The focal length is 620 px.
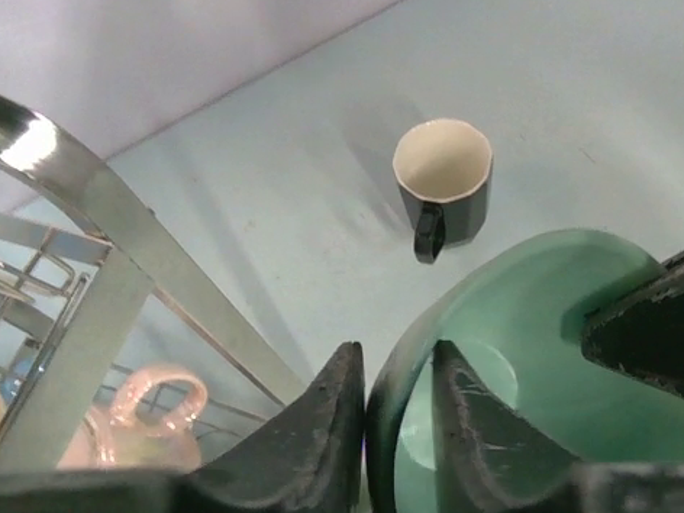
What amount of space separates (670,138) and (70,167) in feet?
1.956

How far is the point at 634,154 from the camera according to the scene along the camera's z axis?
0.614 meters

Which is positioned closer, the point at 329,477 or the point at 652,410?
the point at 329,477

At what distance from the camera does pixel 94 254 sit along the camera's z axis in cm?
23.1

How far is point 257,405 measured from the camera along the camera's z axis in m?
0.572

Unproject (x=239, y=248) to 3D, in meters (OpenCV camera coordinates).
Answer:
(-0.103, -0.008, 0.654)

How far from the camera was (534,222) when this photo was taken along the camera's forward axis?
1.972 feet

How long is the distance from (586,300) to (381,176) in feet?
1.680

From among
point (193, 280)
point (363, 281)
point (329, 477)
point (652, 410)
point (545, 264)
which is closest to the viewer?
point (329, 477)

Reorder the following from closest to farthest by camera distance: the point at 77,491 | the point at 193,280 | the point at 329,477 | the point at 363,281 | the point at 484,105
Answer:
the point at 77,491 → the point at 329,477 → the point at 193,280 → the point at 363,281 → the point at 484,105

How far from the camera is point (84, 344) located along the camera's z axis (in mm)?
217

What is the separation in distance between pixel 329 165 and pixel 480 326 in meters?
0.528

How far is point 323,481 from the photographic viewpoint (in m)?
0.072

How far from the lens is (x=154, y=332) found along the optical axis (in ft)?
2.059

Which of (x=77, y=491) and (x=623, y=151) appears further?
(x=623, y=151)

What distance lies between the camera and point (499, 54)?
709mm

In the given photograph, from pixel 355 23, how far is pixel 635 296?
2.267 ft

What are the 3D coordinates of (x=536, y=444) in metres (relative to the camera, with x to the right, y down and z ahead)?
(0.027, 0.026, 0.082)

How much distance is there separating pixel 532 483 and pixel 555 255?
0.282ft

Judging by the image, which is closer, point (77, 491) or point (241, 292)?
point (77, 491)

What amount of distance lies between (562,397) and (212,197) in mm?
559

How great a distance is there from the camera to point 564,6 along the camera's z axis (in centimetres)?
72.5

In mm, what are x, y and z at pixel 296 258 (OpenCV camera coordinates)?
(-44, 3, 635)
